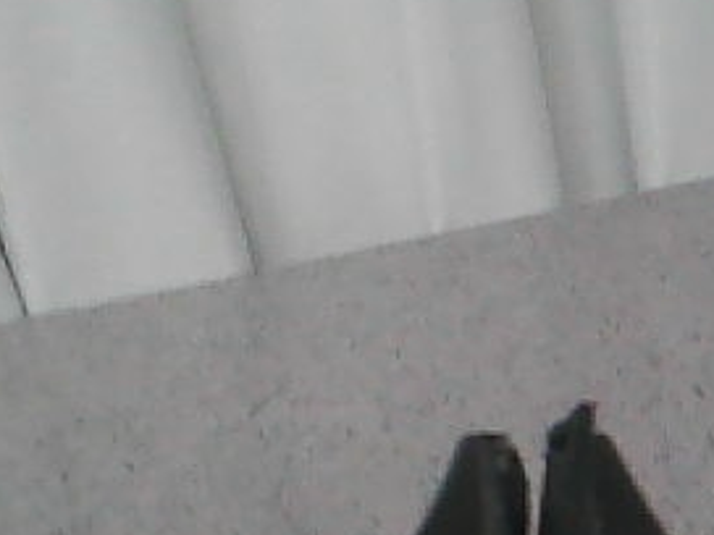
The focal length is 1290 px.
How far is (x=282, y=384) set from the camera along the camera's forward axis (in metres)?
0.54

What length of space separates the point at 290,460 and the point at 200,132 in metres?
0.18

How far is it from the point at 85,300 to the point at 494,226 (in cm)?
19.5

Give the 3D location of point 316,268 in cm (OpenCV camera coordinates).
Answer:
(-1.9, 0.0, 62.8)

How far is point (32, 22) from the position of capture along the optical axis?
562mm

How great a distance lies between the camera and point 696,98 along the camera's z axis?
0.63m

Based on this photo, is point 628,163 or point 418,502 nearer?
point 418,502

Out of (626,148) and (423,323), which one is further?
(626,148)

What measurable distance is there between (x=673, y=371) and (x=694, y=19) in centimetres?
19.8

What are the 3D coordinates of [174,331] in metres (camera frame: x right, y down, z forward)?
(-0.080, 0.028, 0.597)

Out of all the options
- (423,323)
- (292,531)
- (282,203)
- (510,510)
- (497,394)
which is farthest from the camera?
(282,203)

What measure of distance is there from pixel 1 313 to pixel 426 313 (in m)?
0.20

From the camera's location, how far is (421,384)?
0.52 meters

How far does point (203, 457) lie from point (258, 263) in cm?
17.8

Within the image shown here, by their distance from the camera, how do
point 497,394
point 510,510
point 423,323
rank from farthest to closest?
point 423,323 → point 497,394 → point 510,510

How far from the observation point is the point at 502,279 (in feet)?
1.92

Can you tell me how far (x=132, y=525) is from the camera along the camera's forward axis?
0.48 m

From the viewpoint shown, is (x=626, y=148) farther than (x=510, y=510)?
Yes

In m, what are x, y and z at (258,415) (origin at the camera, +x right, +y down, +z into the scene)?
(-0.038, 0.058, 0.525)

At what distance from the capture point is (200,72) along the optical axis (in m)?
0.61

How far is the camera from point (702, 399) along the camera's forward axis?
1.567ft

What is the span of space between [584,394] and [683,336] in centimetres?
5.4

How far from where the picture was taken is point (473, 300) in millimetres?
574
